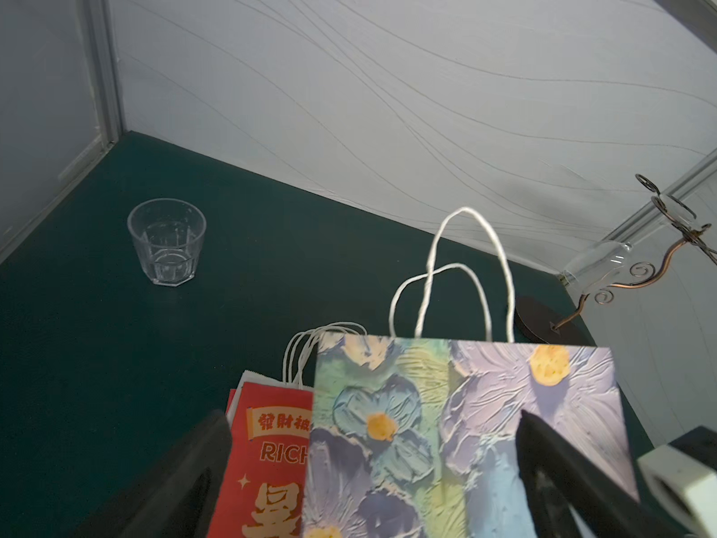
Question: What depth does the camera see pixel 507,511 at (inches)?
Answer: 7.9 inches.

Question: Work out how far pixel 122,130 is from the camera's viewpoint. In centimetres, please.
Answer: 57.2 centimetres.

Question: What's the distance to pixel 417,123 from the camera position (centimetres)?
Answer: 58.6 centimetres.

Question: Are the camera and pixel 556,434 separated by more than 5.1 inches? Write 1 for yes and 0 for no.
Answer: 0

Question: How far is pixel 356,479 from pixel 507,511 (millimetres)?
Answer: 102 millimetres.

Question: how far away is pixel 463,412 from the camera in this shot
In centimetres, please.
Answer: 21.9 centimetres.

